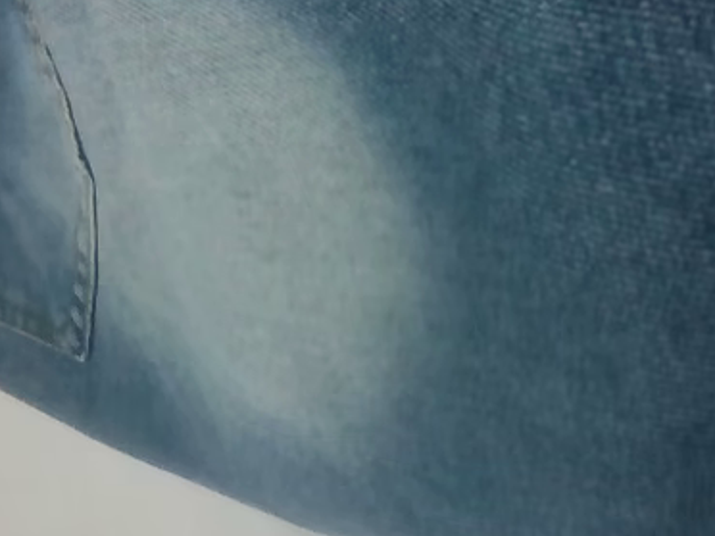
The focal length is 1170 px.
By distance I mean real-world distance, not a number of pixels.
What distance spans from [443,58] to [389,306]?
0.04 meters

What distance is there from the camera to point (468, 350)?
17.2 cm

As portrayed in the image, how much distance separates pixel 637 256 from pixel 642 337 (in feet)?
0.04

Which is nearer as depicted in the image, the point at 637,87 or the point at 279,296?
the point at 637,87

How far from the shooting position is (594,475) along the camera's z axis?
15.9 cm

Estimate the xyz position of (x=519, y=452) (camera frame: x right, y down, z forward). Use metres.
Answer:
(0.023, 0.027, 0.168)

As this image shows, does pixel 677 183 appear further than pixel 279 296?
No

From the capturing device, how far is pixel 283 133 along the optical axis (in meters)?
0.19

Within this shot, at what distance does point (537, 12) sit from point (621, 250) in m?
0.03

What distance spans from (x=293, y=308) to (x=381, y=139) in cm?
4.3

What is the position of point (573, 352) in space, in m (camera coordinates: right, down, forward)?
(0.029, 0.011, 0.157)

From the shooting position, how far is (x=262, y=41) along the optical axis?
0.18 m

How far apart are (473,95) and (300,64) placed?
3.3cm

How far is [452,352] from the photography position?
0.575ft

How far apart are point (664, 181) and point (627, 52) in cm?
1.6

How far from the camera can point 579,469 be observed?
161mm

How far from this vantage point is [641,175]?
14.1 cm

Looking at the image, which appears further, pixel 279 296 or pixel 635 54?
pixel 279 296

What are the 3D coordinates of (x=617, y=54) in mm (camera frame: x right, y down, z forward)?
(30, -24, 136)

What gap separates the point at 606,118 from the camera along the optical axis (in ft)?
0.46

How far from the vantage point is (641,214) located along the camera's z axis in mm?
144
